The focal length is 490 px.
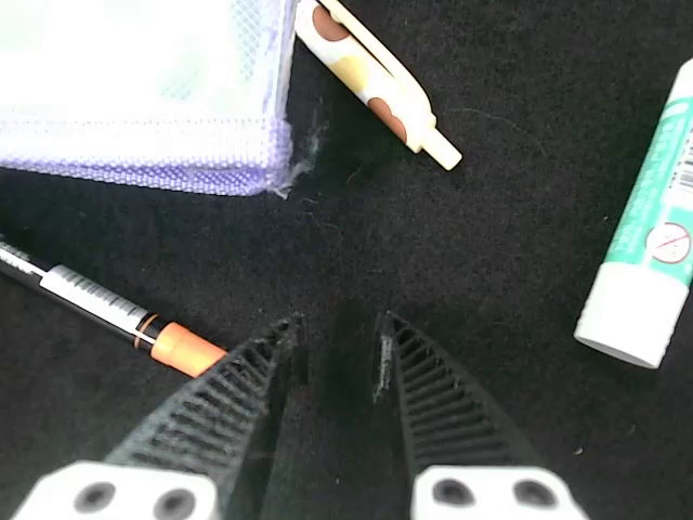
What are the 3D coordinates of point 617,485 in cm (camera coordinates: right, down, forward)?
(7.8, 6.5, 13.7)

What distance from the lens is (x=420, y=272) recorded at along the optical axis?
0.469 feet

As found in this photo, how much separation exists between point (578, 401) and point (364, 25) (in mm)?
126

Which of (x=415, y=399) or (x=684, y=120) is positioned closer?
(x=415, y=399)

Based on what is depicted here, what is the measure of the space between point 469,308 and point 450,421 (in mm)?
56

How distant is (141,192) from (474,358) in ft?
0.360

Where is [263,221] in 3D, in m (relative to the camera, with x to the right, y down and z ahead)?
(-0.023, -0.010, 0.145)

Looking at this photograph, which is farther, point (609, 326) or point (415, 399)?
point (609, 326)

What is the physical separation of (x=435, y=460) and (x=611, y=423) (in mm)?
83

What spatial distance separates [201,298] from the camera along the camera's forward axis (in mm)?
144

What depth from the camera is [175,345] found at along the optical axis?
0.433 ft

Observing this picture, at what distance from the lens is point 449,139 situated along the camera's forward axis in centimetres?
14.5

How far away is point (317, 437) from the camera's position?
14.1cm

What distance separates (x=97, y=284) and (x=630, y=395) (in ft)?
0.506

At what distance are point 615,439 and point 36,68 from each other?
0.193 meters

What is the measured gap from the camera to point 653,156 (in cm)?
13.6

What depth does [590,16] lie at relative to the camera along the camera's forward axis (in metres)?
0.147

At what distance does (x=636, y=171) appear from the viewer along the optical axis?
0.471 ft

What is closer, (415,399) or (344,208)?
(415,399)

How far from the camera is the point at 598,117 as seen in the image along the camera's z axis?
0.475 ft

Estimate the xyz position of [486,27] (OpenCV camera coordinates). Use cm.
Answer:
(4.4, -6.8, 14.8)
